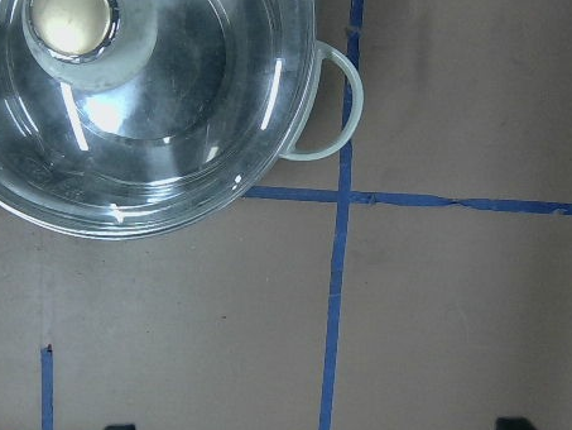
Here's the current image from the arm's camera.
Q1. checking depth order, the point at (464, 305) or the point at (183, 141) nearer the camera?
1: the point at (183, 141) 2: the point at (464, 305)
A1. 1: the point at (183, 141)

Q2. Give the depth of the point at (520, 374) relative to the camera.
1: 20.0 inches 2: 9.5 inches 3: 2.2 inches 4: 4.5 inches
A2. 1: 20.0 inches

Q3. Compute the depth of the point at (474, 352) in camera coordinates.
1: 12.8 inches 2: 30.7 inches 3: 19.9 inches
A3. 3: 19.9 inches

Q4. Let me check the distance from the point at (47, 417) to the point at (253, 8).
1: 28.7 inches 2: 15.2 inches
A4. 2: 15.2 inches

